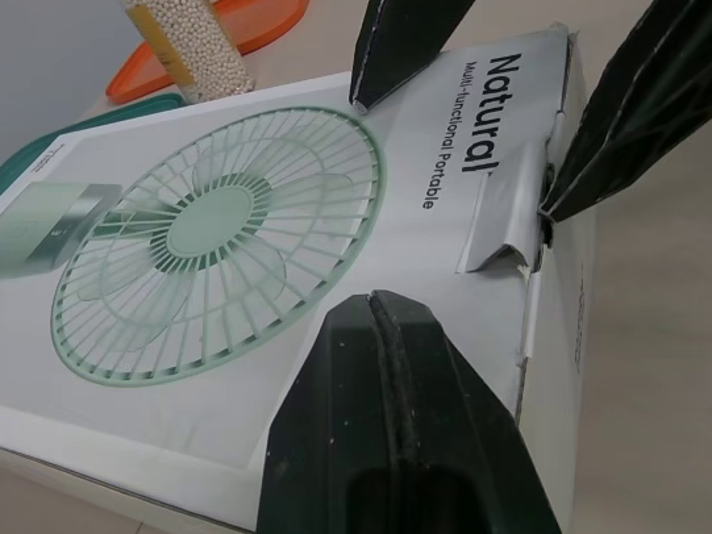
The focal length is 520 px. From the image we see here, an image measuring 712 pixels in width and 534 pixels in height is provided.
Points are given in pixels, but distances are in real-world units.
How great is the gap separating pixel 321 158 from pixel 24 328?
0.348 feet

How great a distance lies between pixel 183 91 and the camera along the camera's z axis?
16.45 inches

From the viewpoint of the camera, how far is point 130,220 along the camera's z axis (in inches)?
7.04

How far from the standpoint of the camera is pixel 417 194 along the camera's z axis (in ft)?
0.436

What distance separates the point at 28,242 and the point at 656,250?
23.7 centimetres

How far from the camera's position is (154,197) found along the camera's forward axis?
0.600 feet

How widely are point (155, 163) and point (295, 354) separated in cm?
12.5

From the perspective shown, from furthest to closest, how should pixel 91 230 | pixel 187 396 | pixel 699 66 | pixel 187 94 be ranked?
pixel 187 94 > pixel 91 230 > pixel 187 396 > pixel 699 66

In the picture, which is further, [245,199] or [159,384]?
[245,199]

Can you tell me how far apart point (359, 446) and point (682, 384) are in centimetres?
14.2

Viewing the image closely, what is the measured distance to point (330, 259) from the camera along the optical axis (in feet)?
0.420

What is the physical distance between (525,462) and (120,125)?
24.4 cm

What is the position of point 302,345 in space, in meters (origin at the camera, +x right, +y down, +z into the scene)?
(-0.012, 0.017, 0.112)

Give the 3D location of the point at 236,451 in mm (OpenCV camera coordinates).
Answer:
(-23, 36, 100)

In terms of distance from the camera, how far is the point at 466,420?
0.064 m

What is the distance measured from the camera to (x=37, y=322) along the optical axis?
0.519 feet

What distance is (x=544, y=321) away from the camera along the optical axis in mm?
104

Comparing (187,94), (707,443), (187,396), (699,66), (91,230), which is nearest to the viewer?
(699,66)

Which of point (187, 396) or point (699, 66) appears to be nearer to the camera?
point (699, 66)

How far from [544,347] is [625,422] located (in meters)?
0.078

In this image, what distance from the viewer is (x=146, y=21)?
37.7 cm

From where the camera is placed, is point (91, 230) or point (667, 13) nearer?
point (667, 13)

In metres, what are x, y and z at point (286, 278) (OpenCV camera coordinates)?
(-0.017, 0.003, 0.129)
